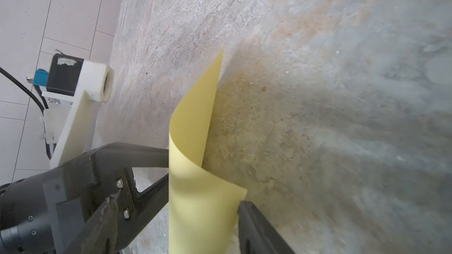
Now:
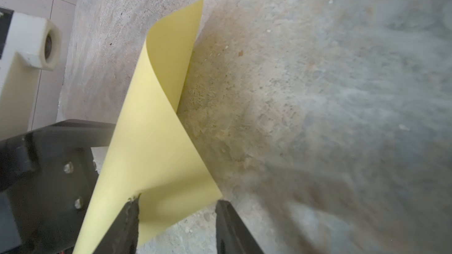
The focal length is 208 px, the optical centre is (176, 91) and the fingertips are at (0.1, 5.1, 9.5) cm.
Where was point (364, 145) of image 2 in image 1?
[369, 172]
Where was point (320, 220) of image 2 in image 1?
[335, 235]
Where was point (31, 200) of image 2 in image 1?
[93, 207]
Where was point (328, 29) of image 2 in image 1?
[336, 74]
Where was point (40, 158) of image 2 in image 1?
[100, 174]
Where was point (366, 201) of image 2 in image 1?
[373, 219]
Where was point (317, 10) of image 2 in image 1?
[327, 57]
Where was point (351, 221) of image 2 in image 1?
[361, 237]
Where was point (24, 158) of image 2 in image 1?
[90, 174]
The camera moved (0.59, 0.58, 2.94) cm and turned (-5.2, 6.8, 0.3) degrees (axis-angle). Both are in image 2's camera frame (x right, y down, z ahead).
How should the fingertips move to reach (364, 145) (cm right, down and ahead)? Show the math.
Same point in image 1: (369, 172)
Lens distortion: small
Corrected for the turn = (369, 172) rotated by (5.2, -6.8, -0.3) degrees = (323, 144)
Disparity in x = 323 - 364 = -41 px
Pixels from centre = 323 - 176 = 147 px
Depth = (focal length * move right - pixels from centre * move ahead) / disparity = (208 * 0.59 - 147 * 2.94) / (-41) = (122.72 - 432.18) / (-41) = -309.46 / (-41) = 7.5 cm
Right of the camera ~ 6.9 cm
Down from the camera ~ 1.8 cm
Offset = (right, down, depth) - fingertips = (6.9, 1.8, 7.5) - (0.1, 5.1, 9.5) = (6.8, -3.3, -2.0) cm
Is that point where the fingertips would close? no
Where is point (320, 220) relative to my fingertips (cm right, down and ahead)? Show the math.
Same point in image 1: (335, 235)
Lens distortion: small
Corrected for the turn = (335, 235) rotated by (5.2, -6.8, -0.3) degrees = (293, 199)
Disparity in x = 293 - 320 = -27 px
Pixels from centre = 293 - 176 = 117 px
Depth = (focal length * move right - pixels from centre * move ahead) / disparity = (208 * 0.59 - 117 * 2.94) / (-27) = (122.72 - 343.98) / (-27) = -221.26 / (-27) = 8.2 cm
Right of the camera ~ 5.7 cm
Down from the camera ~ 4.7 cm
Offset = (right, down, depth) - fingertips = (5.7, 4.7, 8.2) - (0.1, 5.1, 9.5) = (5.6, -0.4, -1.3) cm
Is that point where the fingertips would close? no
